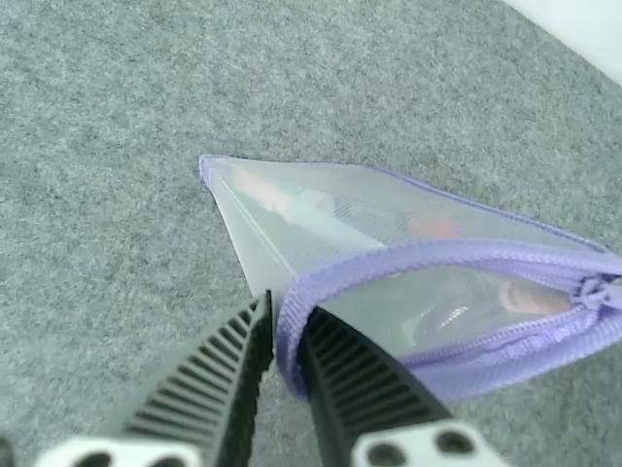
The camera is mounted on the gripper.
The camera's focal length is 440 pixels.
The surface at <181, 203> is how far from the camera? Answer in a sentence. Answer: The photo places the surface at <181, 203> at a depth of 286mm.
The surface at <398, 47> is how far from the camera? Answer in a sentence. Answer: The photo places the surface at <398, 47> at a depth of 352mm.
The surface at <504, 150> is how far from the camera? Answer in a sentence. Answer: The photo places the surface at <504, 150> at a depth of 365mm.
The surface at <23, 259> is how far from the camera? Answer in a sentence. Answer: The photo places the surface at <23, 259> at a depth of 256mm.
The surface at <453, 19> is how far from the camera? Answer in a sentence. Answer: The photo places the surface at <453, 19> at a depth of 371mm.
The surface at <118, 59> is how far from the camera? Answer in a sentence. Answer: The photo places the surface at <118, 59> at a depth of 289mm.
